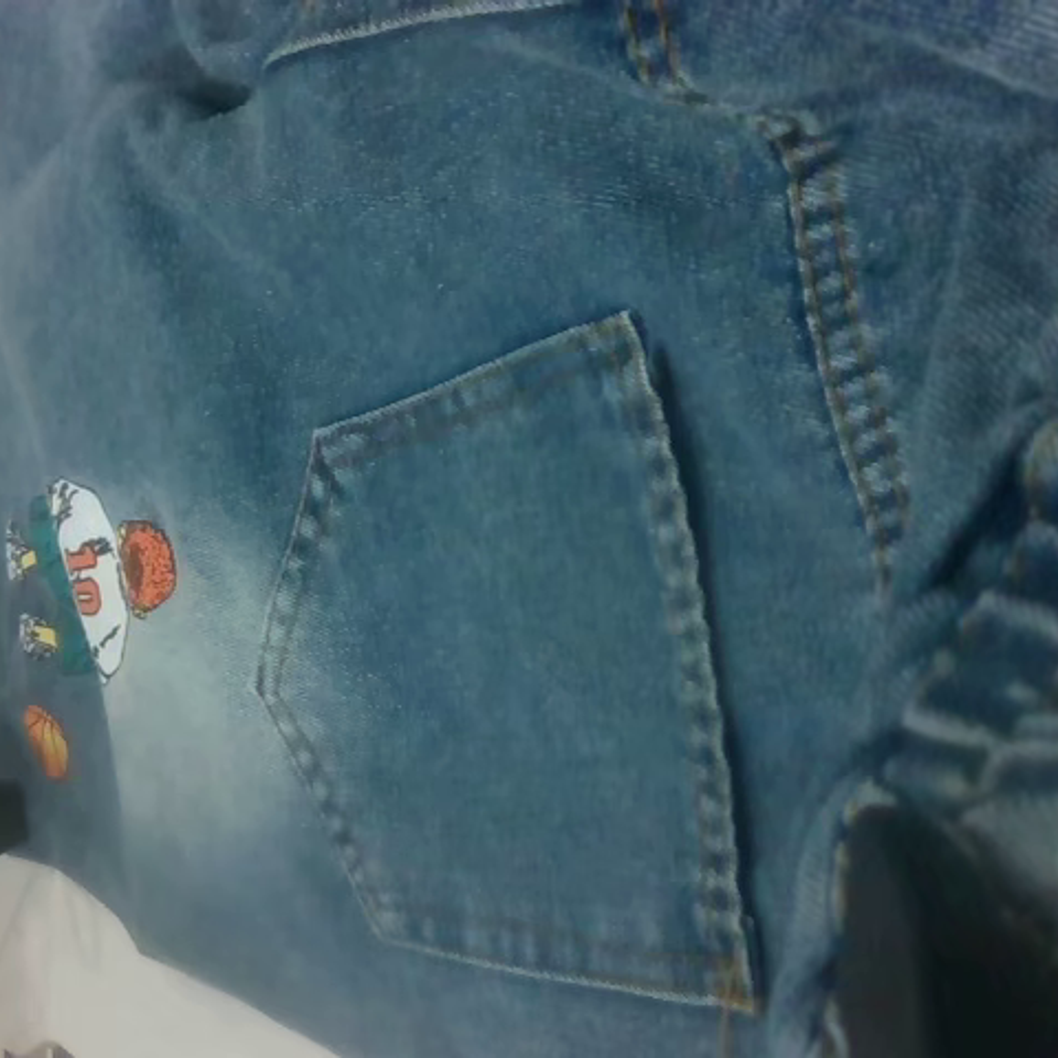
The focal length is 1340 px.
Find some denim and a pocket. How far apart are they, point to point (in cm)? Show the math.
Denim: pixel (618, 417), depth ≈ 22.3 cm
Pocket: pixel (486, 682), depth ≈ 25.7 cm
Offset in the image plane ≈ 5.2 cm
Depth offset = 25.7 - 22.3 = 3.4 cm
Straight-line distance = √(offset in the image plane² + depth offset²) = √(5.2² + 3.4²) = 6.2 cm
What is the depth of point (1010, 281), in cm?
16.7
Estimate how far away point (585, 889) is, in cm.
24.3
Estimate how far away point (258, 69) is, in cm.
28.6
